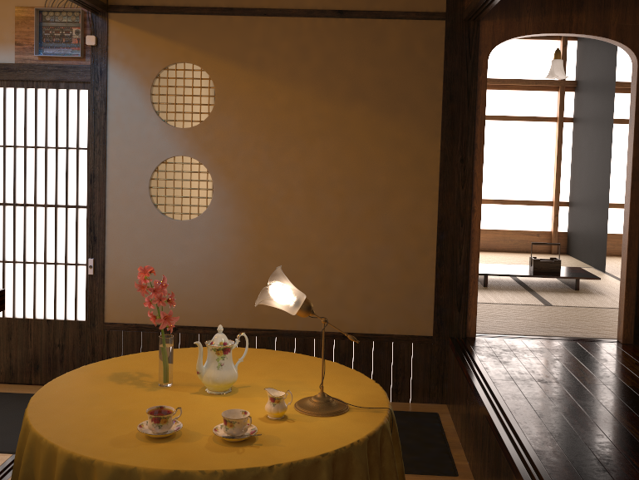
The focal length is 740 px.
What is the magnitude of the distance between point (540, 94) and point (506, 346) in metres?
9.30

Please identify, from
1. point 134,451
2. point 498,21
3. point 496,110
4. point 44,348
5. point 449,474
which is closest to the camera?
point 134,451

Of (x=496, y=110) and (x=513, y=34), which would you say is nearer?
(x=513, y=34)

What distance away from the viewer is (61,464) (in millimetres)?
2241

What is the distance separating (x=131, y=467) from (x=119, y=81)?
3108 millimetres

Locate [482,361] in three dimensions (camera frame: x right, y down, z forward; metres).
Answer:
(0.93, 0.69, 4.24)

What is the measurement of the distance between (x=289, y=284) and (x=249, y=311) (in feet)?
7.31

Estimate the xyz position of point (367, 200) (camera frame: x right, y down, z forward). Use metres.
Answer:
(0.31, -0.25, 4.69)

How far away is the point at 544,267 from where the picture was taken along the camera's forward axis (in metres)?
6.75

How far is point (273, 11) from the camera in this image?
457 centimetres

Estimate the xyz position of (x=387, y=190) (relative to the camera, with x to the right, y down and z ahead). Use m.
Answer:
(0.43, -0.32, 4.68)

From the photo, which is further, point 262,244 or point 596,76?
point 596,76

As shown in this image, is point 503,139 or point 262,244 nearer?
point 262,244

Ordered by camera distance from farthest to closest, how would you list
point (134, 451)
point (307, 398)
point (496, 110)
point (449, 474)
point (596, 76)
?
point (496, 110), point (596, 76), point (449, 474), point (307, 398), point (134, 451)

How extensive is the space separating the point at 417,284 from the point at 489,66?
9066 millimetres

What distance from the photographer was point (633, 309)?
470 cm

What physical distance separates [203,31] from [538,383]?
288 centimetres

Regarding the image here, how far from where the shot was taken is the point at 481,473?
3.57 m

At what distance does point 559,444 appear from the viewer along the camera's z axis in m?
3.08

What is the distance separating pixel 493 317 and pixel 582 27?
2099 mm

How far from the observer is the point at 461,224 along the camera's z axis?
4.68 m

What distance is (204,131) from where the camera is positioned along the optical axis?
4685 mm

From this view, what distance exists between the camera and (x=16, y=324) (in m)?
4.91
